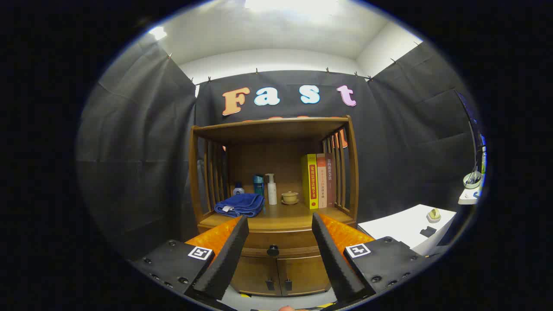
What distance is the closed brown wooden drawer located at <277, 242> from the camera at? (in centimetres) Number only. 40.6
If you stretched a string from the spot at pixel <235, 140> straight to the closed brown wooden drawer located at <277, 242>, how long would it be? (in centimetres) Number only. 56.1
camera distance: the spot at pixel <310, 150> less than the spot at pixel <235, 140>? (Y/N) N.
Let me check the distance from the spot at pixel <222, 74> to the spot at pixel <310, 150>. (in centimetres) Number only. 164.7
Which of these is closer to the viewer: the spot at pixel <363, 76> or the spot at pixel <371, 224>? spot at pixel <371, 224>
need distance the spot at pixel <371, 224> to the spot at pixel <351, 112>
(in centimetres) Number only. 125.8
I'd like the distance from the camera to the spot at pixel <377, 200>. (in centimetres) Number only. 112.5
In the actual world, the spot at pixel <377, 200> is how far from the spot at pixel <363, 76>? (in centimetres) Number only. 187.8
